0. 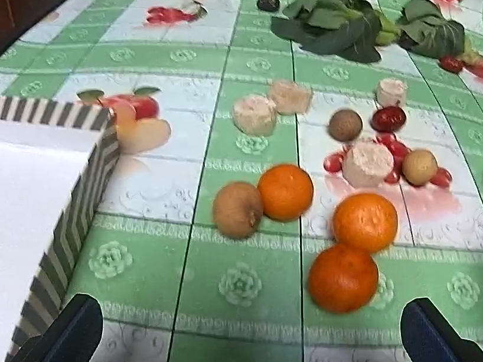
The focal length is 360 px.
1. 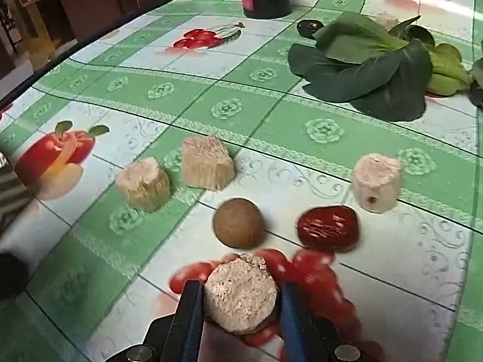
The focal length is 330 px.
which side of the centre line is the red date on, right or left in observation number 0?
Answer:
right
